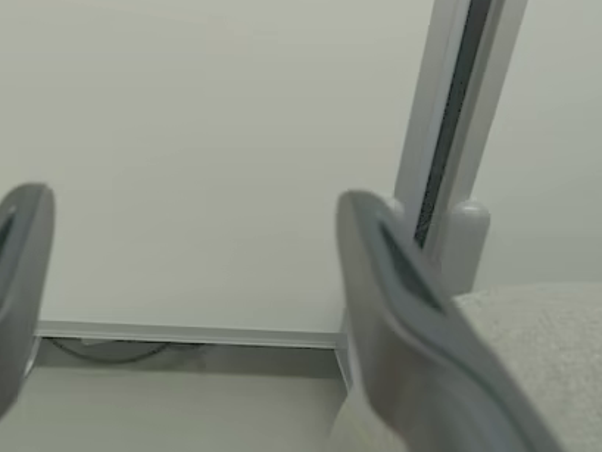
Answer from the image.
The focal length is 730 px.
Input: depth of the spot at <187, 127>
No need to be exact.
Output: 62 centimetres
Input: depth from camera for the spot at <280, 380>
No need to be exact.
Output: 82 centimetres
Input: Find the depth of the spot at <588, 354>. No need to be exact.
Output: 35 centimetres
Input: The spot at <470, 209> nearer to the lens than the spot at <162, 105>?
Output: No
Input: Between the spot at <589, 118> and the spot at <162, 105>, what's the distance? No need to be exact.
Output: 38 centimetres
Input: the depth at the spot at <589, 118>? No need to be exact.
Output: 67 centimetres
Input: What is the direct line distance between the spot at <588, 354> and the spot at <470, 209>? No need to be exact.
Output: 36 centimetres
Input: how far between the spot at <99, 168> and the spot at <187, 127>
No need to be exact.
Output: 9 centimetres
